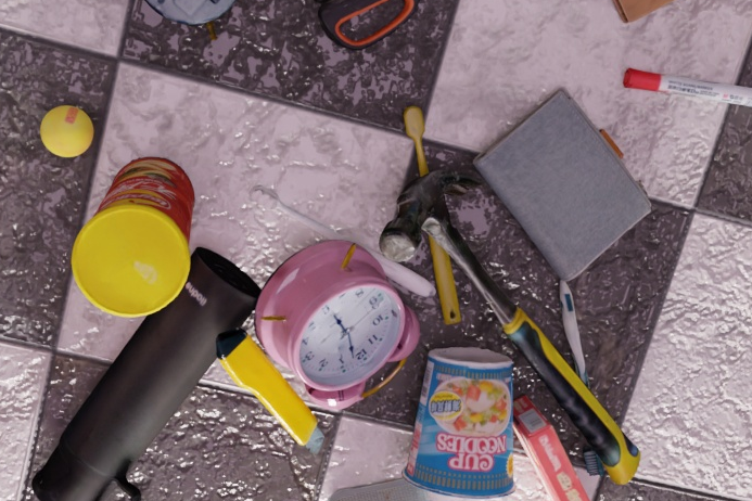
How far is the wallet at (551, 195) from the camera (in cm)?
82.5
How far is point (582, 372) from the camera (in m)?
0.87
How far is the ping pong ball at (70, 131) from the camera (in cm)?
77.7
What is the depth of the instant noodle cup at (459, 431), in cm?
83.9
